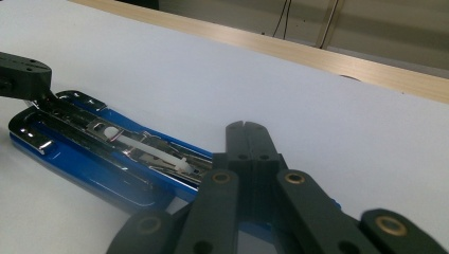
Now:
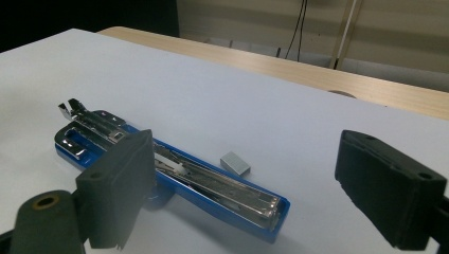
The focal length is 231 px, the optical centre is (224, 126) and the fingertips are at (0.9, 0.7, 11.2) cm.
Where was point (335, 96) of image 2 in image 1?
[344, 80]
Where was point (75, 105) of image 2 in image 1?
[39, 89]
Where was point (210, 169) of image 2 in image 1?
[223, 164]
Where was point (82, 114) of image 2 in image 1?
[51, 103]
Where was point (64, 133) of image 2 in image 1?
[21, 120]
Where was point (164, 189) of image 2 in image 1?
[164, 194]
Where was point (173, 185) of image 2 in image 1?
[173, 187]
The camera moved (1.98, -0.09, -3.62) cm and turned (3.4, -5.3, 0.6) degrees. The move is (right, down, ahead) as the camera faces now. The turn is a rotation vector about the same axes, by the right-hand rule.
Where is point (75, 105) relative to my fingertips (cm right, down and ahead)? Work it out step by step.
Same point in image 1: (39, 89)
Lens distortion: small
Corrected for the turn = (39, 89) rotated by (-3.4, 5.3, -0.6) degrees = (73, 107)
Shift in x = 73 − 75 = -2 px, too small to triangulate
Depth ≈ 20.7 cm
Right of the camera = (x − centre x) × depth ÷ focal length = (75 − 224) × 20.7 ÷ 231 = -13.4 cm
Down from the camera = (y − centre y) × depth ÷ focal length = (105 − 126) × 20.7 ÷ 231 = -1.9 cm
From the fingertips = (right, down, depth) − fingertips = (-13.4, -1.9, 20.7) − (0.9, 0.7, 11.2) = (-14.3, -2.6, 9.5) cm
Between the fingers? no
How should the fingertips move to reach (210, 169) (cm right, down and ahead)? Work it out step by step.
Same point in image 1: (223, 164)
Lens distortion: small
Corrected for the turn = (223, 164) rotated by (-3.4, 5.3, -0.6) degrees = (245, 178)
Shift in x = 245 − 210 = 35 px
Pixels from centre = 245 − 224 = 21 px
Depth = (focal length × move right − pixels from centre × move ahead) ÷ shift = (231 × 1.98 − 21 × (-3.62)) ÷ 35 = (457.38 − (-76.02)) ÷ 35 = 533.4 ÷ 35 = 15.2 cm
Right of the camera = (x − centre x) × depth ÷ focal length = (210 − 224) × 15.2 ÷ 231 = -0.9 cm
Down from the camera = (y − centre y) × depth ÷ focal length = (169 − 126) × 15.2 ÷ 231 = 2.8 cm
From the fingertips = (right, down, depth) − fingertips = (-0.9, 2.8, 15.2) − (0.9, 0.7, 11.2) = (-1.8, 2.1, 4.0) cm
Between the fingers? no
